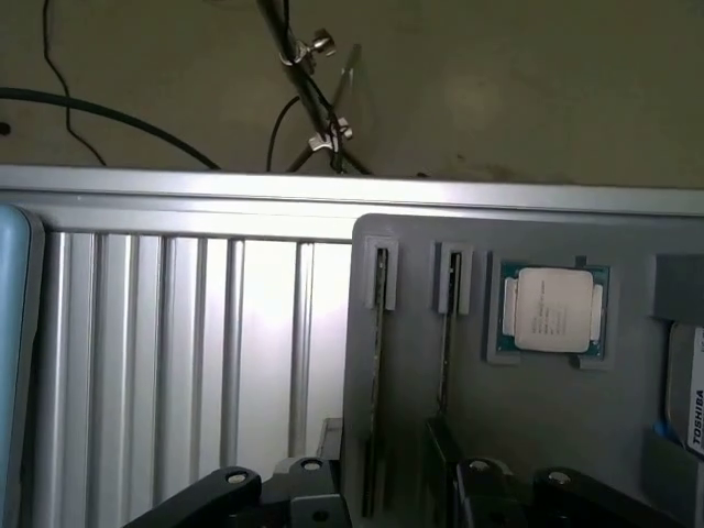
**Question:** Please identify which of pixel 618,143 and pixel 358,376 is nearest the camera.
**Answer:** Pixel 358,376.

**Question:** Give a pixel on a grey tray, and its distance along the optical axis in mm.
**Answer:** 528,419, 232 millimetres

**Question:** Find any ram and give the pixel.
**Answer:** 377,363

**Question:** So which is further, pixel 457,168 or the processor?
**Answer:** Pixel 457,168.

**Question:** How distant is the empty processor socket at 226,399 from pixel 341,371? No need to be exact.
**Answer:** Not in view.

